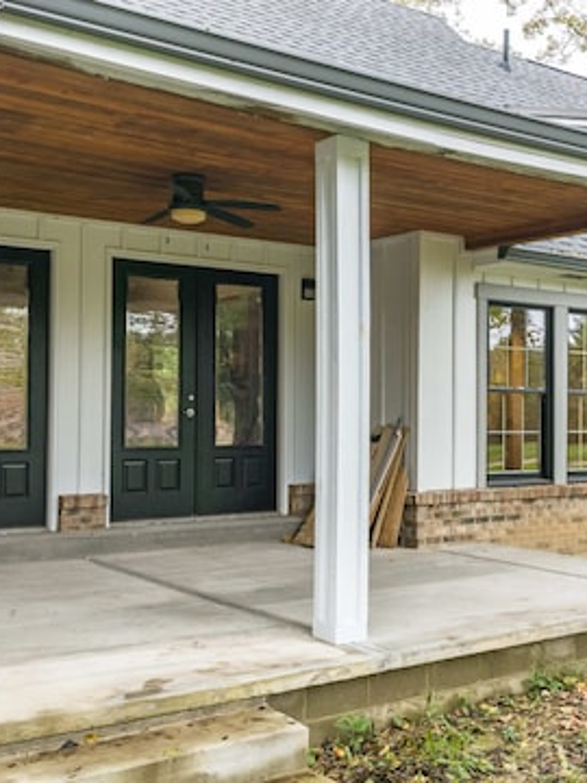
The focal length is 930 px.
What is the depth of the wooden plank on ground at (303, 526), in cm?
677.7
